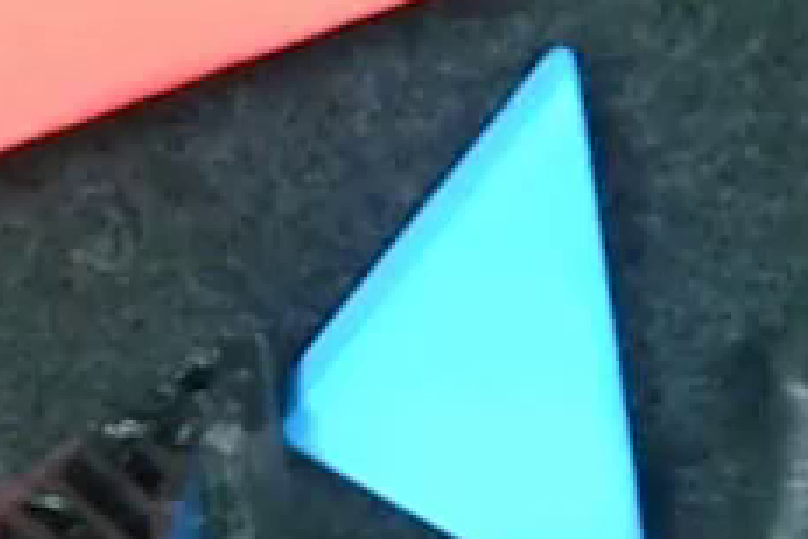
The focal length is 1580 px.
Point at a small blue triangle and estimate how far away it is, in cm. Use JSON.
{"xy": [459, 386], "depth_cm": 12.0}
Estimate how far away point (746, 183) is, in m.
0.113
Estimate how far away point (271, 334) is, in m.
0.121
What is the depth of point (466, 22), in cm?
10.9
